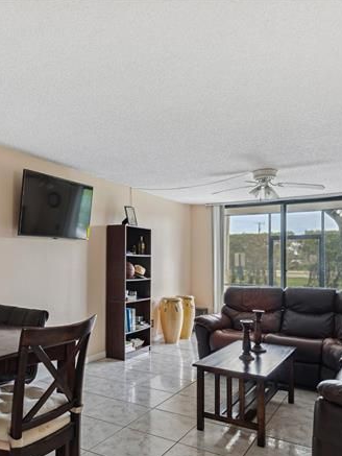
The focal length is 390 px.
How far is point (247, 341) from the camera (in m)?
3.26
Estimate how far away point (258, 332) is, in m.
3.36
